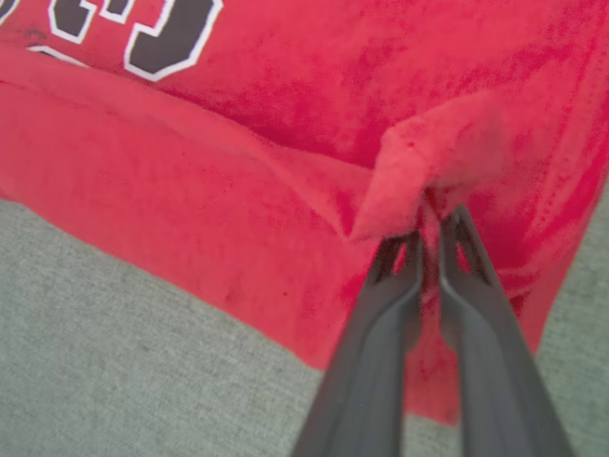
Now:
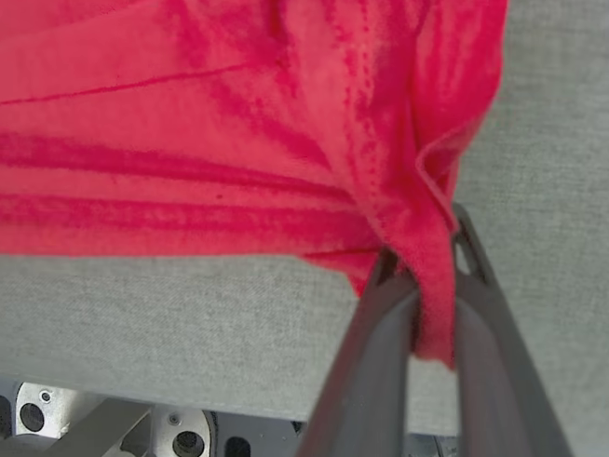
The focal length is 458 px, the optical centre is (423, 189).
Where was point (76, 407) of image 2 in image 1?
out of view
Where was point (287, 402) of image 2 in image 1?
out of view
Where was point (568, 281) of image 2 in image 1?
out of view
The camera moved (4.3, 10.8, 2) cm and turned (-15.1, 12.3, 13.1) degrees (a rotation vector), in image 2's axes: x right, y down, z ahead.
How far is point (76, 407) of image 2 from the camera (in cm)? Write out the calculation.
Same point in image 1: out of view, so can't triangulate
Depth ~ 41.2 cm
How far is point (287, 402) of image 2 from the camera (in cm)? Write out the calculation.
Same point in image 1: out of view, so can't triangulate
Depth ~ 16.7 cm
